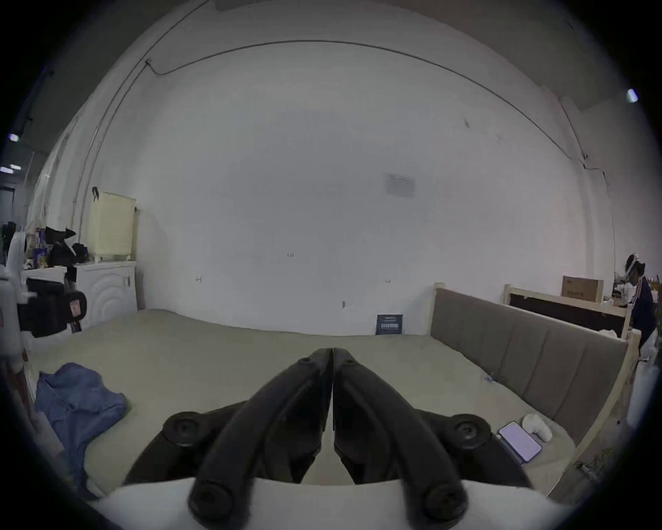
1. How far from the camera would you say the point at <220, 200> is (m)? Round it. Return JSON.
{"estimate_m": 1.13}
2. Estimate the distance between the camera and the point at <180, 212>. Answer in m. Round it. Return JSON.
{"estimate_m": 1.11}
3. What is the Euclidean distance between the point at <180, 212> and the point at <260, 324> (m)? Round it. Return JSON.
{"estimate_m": 1.00}
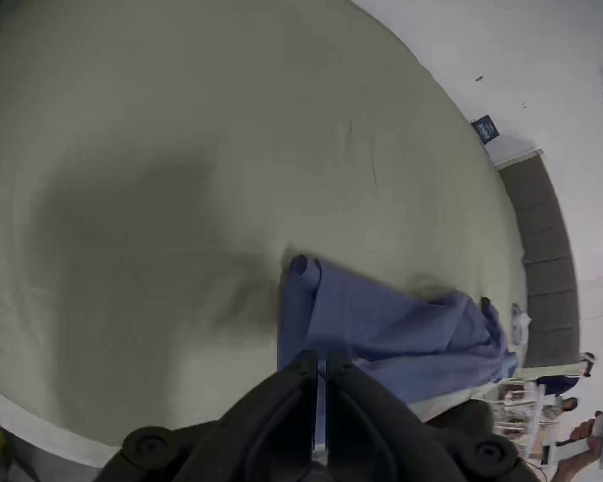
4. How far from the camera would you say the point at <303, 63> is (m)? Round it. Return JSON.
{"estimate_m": 0.26}
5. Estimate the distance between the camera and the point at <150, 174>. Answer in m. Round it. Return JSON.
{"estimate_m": 0.14}
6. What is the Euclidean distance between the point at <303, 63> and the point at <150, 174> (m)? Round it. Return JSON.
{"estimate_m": 0.24}
